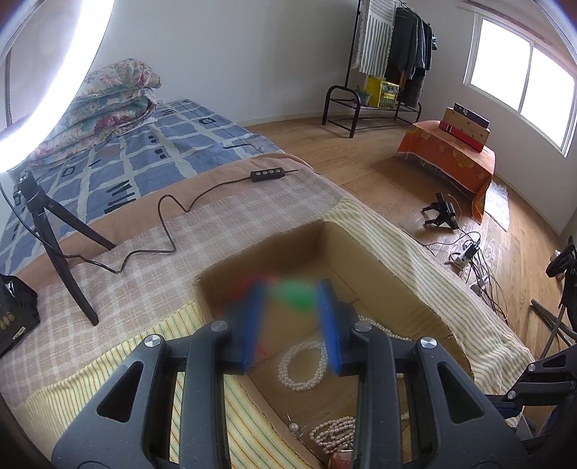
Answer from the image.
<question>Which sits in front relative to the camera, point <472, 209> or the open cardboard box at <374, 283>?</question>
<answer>the open cardboard box at <374, 283></answer>
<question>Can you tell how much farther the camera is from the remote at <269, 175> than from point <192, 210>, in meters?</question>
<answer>0.083 meters</answer>
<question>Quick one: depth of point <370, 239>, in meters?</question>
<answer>0.320 meters</answer>
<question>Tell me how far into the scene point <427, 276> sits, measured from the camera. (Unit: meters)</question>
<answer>0.281 meters</answer>
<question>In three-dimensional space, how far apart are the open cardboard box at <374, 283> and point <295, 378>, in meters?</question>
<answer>0.130 meters</answer>
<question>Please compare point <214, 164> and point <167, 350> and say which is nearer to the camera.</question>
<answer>point <167, 350></answer>
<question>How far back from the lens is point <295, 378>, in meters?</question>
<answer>0.177 meters</answer>
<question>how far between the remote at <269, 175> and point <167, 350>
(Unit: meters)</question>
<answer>0.390 meters</answer>
